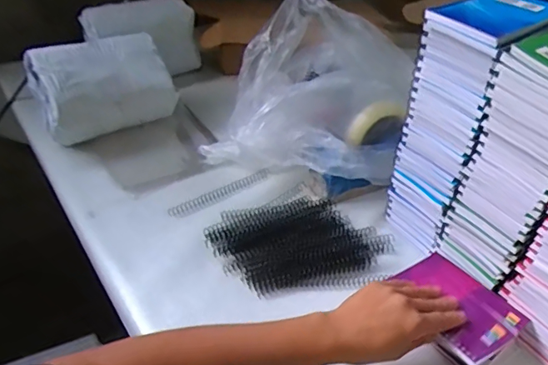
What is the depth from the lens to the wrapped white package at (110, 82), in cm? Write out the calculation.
Edge pixels: (37, 100), (163, 62)
Actual size parallel to the image plane ≈ 19.3 cm
Apparent size = √((163 - 37)² + (100 - 62)²) = 132 px
Focal length ≈ 470 px
Distance = focal length × actual size / apparent size = 470 × 19.3 / 132 = 68.7 cm
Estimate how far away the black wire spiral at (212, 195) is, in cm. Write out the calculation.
Edge pixels: (169, 215), (269, 174)
Actual size parallel to the image plane ≈ 15.4 cm
Apparent size = √((269 - 169)² + (215 - 174)²) = 108 px
Distance = focal length × actual size / apparent size = 470 × 15.4 / 108 = 67.0 cm
